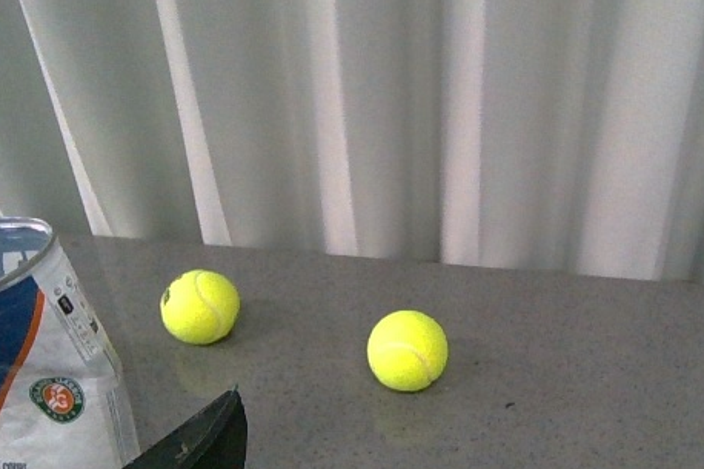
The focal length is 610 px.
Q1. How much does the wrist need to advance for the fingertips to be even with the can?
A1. Roughly 5.7 in ahead of the tips.

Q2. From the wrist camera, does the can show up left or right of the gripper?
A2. It's left for the can.

